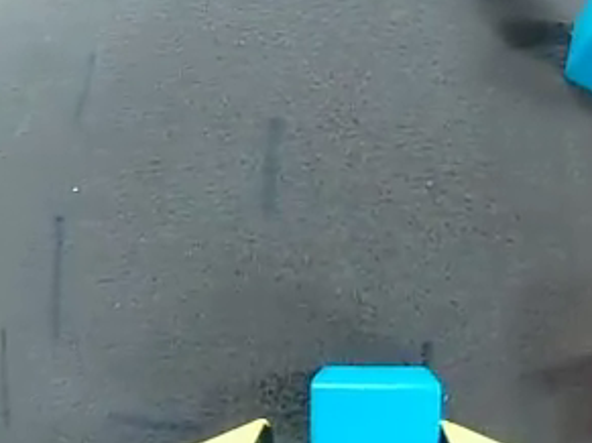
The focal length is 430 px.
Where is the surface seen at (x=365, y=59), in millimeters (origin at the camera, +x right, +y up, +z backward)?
(23, 57, -142)

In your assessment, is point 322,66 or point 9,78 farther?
point 9,78

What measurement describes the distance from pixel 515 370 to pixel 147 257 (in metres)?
0.13

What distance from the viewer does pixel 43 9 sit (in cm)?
18.3

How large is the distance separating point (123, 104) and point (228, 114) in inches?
1.86

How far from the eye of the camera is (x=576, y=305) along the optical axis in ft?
0.37

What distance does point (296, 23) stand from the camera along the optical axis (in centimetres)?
15.0

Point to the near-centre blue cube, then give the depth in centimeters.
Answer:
[375,431], 9.1 centimeters

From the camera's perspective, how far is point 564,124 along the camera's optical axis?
0.410 feet

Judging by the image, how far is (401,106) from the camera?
136 millimetres

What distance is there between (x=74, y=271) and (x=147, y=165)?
0.05 m

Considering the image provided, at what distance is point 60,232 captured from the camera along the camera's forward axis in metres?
0.15

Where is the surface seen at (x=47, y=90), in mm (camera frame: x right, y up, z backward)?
(-115, 62, -167)

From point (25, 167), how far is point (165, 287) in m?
0.09

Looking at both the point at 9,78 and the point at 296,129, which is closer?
the point at 296,129

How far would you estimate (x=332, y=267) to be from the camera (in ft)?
0.42

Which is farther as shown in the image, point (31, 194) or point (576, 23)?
point (31, 194)

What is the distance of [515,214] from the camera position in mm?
123
